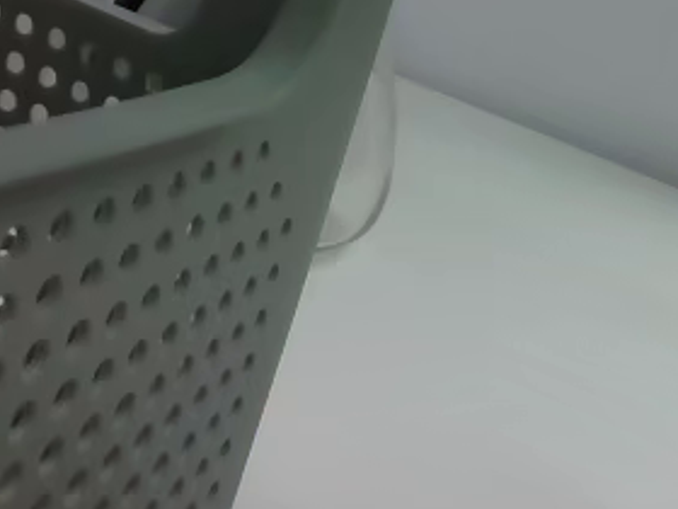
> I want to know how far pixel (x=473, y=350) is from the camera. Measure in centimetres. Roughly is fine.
55 centimetres
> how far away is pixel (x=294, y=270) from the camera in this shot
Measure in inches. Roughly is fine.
12 inches
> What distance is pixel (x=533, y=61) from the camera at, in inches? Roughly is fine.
34 inches
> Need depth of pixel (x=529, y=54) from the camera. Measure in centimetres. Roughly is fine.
86 centimetres
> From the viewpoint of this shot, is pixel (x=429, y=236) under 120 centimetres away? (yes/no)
yes
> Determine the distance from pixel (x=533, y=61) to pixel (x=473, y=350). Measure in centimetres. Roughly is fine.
35 centimetres
